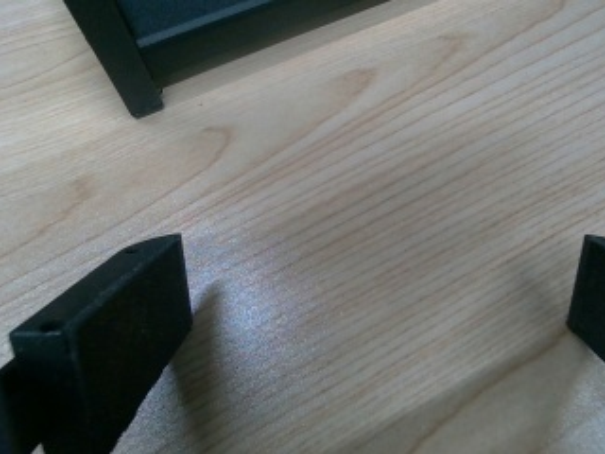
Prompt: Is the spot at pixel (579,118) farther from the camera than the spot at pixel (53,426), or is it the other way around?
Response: The spot at pixel (579,118).

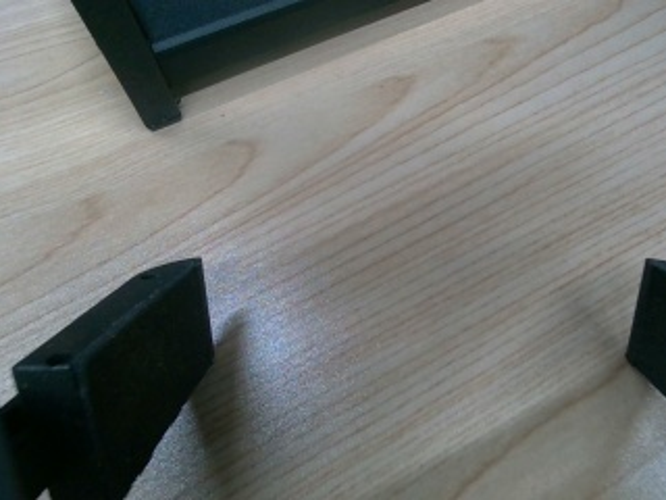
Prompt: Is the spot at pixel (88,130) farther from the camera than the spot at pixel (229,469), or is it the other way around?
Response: The spot at pixel (88,130).

